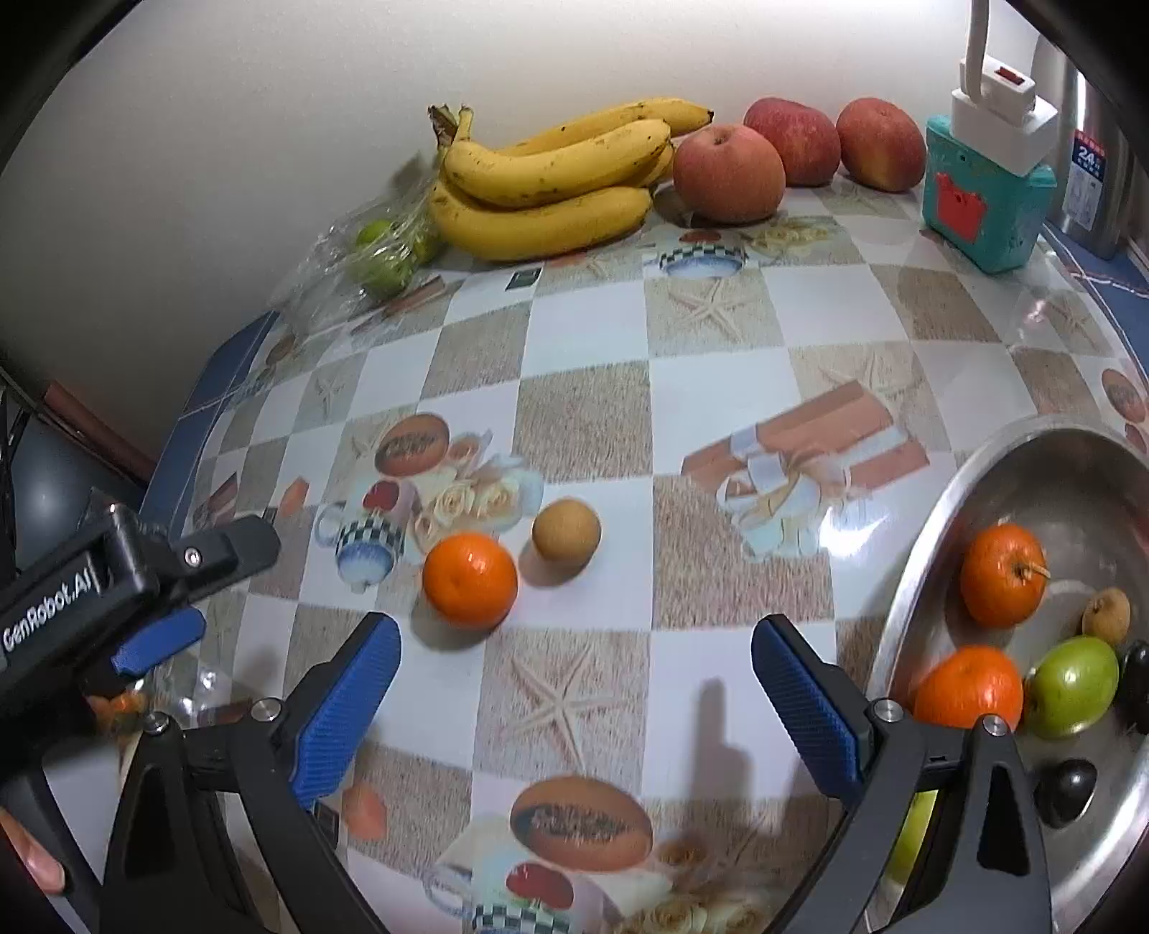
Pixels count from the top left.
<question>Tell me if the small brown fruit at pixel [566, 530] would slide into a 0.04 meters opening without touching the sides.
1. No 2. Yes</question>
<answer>2. Yes</answer>
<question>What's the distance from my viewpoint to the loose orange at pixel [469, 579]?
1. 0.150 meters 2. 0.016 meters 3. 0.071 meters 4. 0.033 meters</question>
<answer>1. 0.150 meters</answer>
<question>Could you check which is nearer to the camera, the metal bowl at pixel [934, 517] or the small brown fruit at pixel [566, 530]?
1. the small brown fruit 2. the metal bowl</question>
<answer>2. the metal bowl</answer>
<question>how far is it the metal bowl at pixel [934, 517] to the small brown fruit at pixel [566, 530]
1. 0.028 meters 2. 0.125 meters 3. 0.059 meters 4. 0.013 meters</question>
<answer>2. 0.125 meters</answer>
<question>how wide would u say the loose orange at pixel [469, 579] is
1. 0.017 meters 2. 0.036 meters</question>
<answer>2. 0.036 meters</answer>
